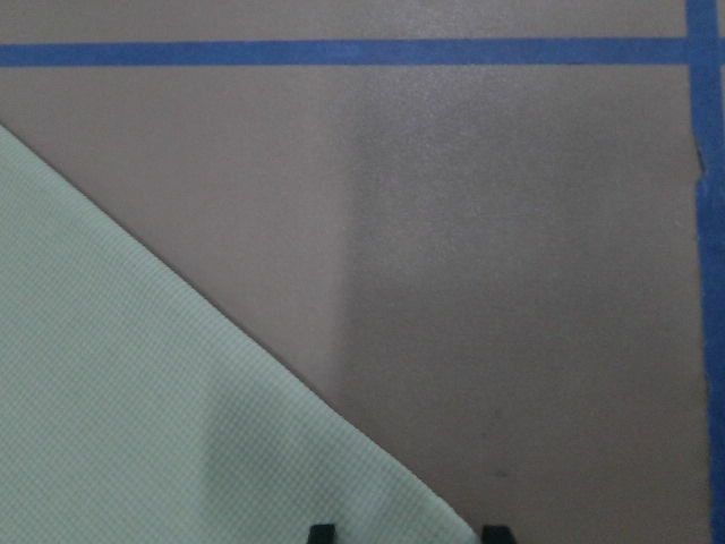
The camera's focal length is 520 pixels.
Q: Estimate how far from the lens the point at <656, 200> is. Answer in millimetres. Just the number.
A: 163
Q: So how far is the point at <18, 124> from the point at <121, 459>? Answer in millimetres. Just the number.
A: 132
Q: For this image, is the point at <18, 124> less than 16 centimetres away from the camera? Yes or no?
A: No
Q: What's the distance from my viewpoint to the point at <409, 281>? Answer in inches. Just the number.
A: 6.6
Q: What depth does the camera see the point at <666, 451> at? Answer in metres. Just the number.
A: 0.148
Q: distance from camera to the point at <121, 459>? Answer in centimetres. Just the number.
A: 16.6
